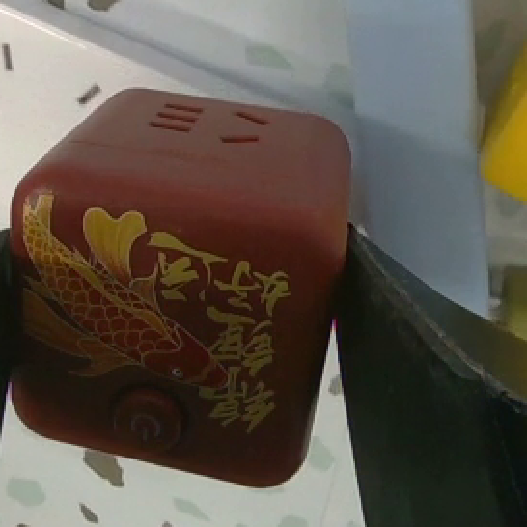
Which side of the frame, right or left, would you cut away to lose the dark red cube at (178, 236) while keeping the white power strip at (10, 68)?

right

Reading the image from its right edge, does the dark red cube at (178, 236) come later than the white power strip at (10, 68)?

no

